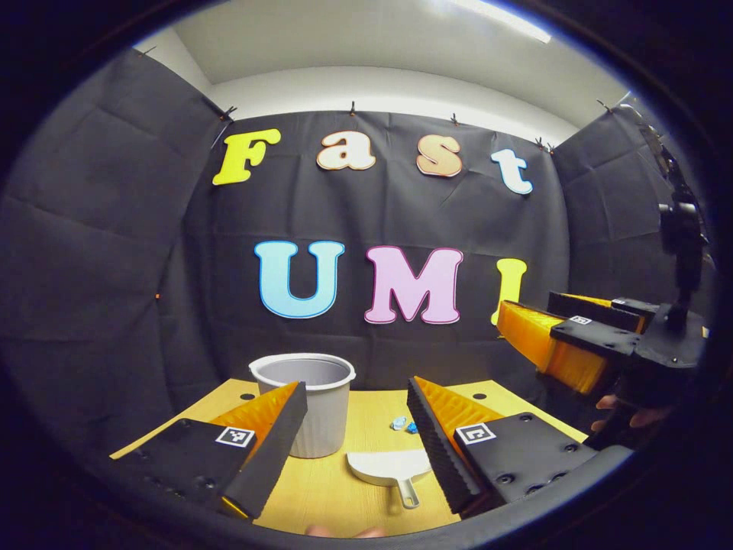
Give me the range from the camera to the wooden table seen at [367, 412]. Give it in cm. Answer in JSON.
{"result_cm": 68.1}
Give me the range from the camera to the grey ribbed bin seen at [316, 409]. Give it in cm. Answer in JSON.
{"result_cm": 40.5}
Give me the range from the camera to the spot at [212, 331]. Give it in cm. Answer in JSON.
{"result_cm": 81.8}
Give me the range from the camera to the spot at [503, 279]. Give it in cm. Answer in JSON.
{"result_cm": 86.3}
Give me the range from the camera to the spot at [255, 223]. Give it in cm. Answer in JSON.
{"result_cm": 84.1}
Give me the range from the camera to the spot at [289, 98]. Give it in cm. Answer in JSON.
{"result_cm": 87.7}
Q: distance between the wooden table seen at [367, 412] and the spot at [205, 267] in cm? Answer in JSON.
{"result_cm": 85.8}
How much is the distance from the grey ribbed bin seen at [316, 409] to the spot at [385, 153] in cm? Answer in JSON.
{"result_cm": 99.2}
